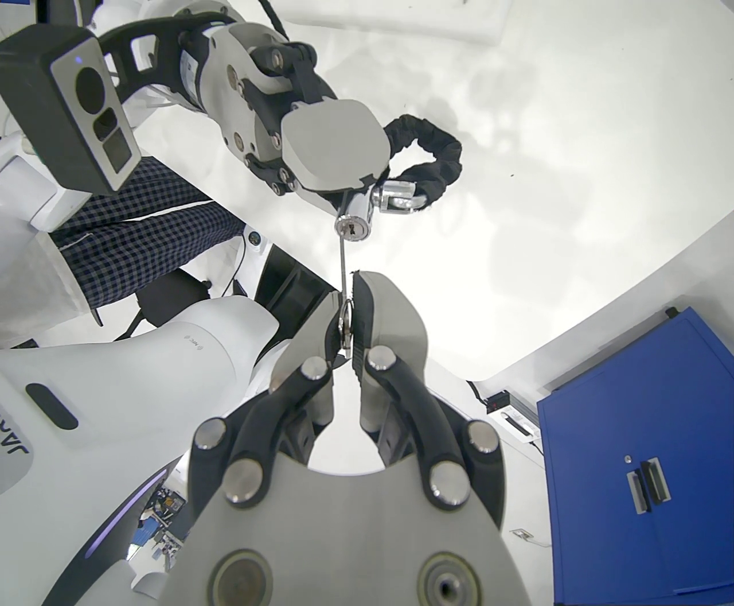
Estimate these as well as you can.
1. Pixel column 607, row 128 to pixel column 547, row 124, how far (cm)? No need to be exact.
Approx. 7 centimeters.
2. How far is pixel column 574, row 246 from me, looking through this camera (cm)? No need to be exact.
Approx. 37 centimeters.
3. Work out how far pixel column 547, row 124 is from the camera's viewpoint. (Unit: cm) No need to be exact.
Approx. 32 centimeters.
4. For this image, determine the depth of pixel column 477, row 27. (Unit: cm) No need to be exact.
Approx. 28 centimeters.
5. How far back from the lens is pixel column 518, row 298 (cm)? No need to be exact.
Approx. 44 centimeters.
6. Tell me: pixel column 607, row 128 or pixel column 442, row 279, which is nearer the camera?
Pixel column 607, row 128.
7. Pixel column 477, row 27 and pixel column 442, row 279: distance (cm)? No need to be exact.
Approx. 34 centimeters.
